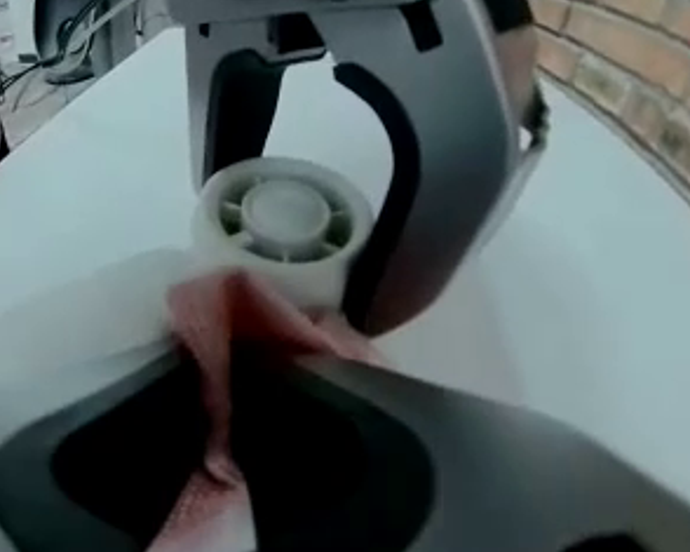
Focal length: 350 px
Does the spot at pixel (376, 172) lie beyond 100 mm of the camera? Yes
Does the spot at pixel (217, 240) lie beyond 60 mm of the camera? Yes
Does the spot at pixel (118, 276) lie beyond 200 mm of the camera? No
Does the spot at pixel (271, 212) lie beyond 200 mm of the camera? No
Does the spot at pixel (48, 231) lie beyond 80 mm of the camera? Yes
